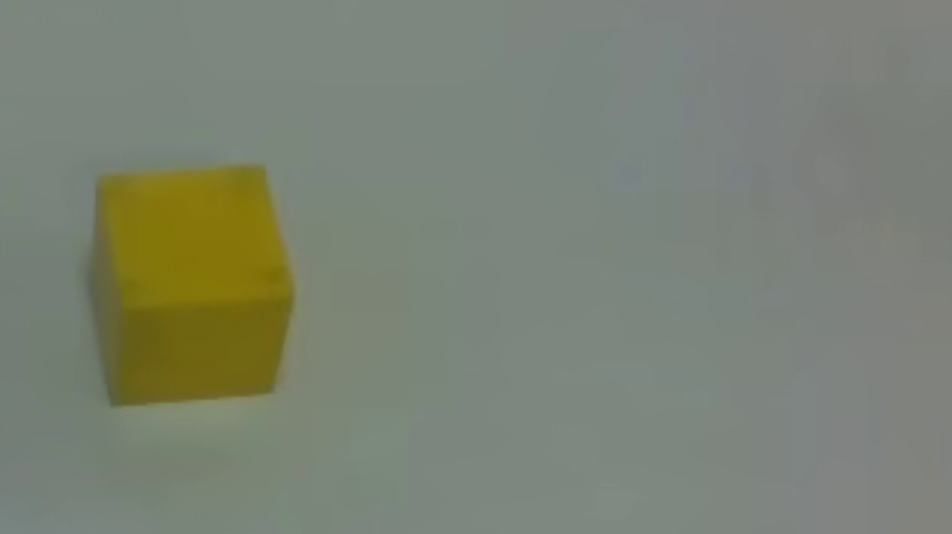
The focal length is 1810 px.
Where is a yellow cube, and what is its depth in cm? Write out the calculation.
Pixel: (195, 287)
Endpoints: (185, 173), (201, 399)
Apparent size = √((201 − 185)² + (399 − 173)²) = 227 px
Physical size ≈ 5.2 cm
Depth = focal length × physical size / apparent size = 1810 × 5.2 / 227 = 41.5 cm
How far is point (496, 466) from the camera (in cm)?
40.6
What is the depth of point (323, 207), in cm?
44.8
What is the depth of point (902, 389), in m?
0.425
